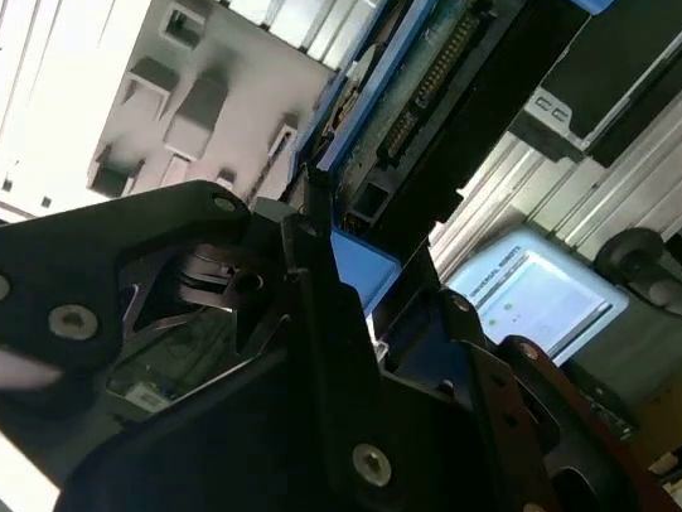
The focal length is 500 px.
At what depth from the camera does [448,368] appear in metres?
0.105

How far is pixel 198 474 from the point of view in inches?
2.36

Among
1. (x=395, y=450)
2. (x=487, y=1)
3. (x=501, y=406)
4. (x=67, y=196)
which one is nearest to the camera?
(x=395, y=450)

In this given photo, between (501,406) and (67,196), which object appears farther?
(67,196)

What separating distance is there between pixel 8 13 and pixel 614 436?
1.751 ft

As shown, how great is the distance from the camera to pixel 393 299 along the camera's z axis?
5.36 inches

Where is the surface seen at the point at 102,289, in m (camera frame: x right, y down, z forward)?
(-0.035, 0.005, 0.073)

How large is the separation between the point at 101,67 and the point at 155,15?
7.5cm

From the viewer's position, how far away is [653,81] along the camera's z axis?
33.3cm

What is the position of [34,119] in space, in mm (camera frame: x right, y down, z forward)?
(-299, -134, 473)

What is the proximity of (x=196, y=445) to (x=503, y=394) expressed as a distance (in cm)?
5.6

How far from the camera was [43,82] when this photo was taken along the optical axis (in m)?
0.456

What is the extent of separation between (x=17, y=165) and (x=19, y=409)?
538 mm

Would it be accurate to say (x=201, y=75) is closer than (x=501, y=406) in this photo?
No

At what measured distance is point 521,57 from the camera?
0.116 metres

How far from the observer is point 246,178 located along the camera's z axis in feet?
1.700

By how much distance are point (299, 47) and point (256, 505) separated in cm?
46.2

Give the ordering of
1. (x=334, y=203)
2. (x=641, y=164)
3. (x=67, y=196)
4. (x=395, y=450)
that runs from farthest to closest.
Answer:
(x=641, y=164) → (x=67, y=196) → (x=334, y=203) → (x=395, y=450)

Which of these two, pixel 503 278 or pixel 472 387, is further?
pixel 503 278

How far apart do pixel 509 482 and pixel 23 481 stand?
2.54 inches

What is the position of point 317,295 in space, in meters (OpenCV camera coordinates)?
(-0.004, 0.007, 0.090)

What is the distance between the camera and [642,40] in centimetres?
33.0

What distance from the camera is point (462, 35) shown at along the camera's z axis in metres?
0.118
